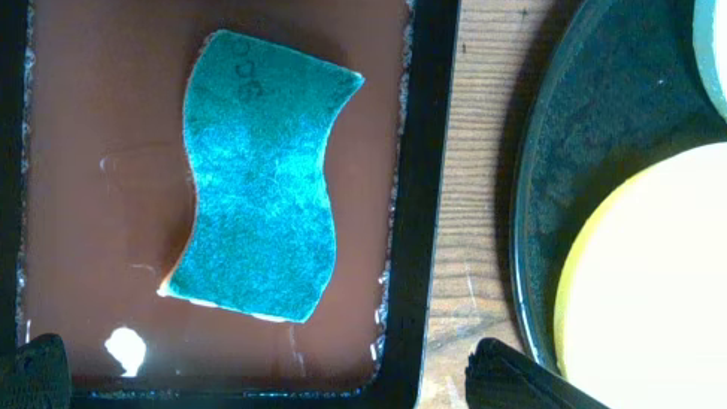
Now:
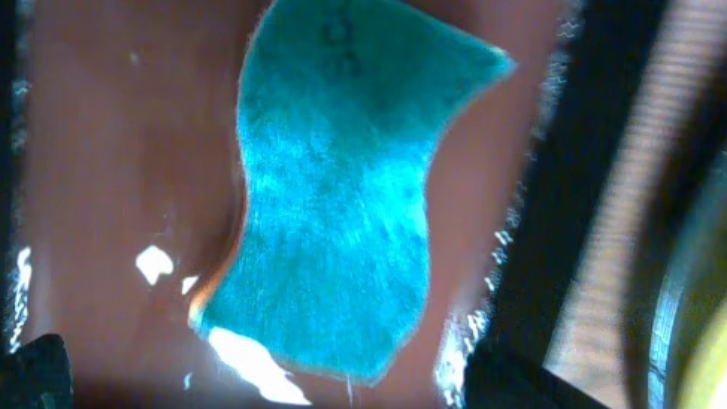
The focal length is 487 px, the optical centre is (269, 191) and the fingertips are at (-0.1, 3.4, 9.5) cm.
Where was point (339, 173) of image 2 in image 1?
[259, 167]
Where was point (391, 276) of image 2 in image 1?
[308, 242]
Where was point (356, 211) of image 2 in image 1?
[275, 193]
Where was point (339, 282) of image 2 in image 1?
[270, 248]
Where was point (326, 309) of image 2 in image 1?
[262, 271]
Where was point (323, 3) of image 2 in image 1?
[232, 50]
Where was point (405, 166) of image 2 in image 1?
[306, 158]
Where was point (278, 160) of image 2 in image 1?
[215, 163]
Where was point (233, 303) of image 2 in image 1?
[193, 273]
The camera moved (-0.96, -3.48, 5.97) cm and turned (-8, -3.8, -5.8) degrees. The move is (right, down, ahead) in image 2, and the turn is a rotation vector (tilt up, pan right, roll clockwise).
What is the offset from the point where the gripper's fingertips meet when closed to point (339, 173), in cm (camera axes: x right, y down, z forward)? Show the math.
Same point in image 1: (259, 167)
Lens distortion: small
With the camera's turn undone = (259, 167) rotated by (8, 3.8, 5.8) degrees = (297, 99)
Disparity in y = 99 − 173 = -74 px
Pixels from centre = 99 − 191 = -92 px
Depth = (focal length × move down − pixels from centre × move ahead) / disparity = (487 × (-3.48) − (-92) × 5.97) / (-74) = (-1694.76 − (-549.24)) / (-74) = -1145.52 / (-74) = 15.5 cm
Right of the camera = (x − centre x) × depth / focal length = (339 − 269) × 15.5 / 487 = 2.2 cm
Down from the camera = (y − centre y) × depth / focal length = (173 − 191) × 15.5 / 487 = -0.6 cm
Offset = (right, down, depth) − fingertips = (2.2, -0.6, 15.5) − (-0.1, 3.4, 9.5) = (2.3, -4.0, 6.0) cm
Would the fingertips close on that exact spot? no
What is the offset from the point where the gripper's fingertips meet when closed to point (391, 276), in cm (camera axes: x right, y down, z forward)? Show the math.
Same point in image 1: (308, 242)
Lens distortion: small
With the camera's turn undone = (308, 242) rotated by (8, 3.8, 5.8) degrees = (338, 179)
Disparity in y = 179 − 276 = -97 px
Pixels from centre = 179 − 191 = -12 px
Depth = (focal length × move down − pixels from centre × move ahead) / disparity = (487 × (-3.48) − (-12) × 5.97) / (-97) = (-1694.76 − (-71.64)) / (-97) = -1623.12 / (-97) = 16.7 cm
Right of the camera = (x − centre x) × depth / focal length = (391 − 269) × 16.7 / 487 = 4.2 cm
Down from the camera = (y − centre y) × depth / focal length = (276 − 191) × 16.7 / 487 = 2.9 cm
Offset = (right, down, depth) − fingertips = (4.2, 2.9, 16.7) − (-0.1, 3.4, 9.5) = (4.3, -0.5, 7.2) cm
Would the fingertips close on that exact spot? no
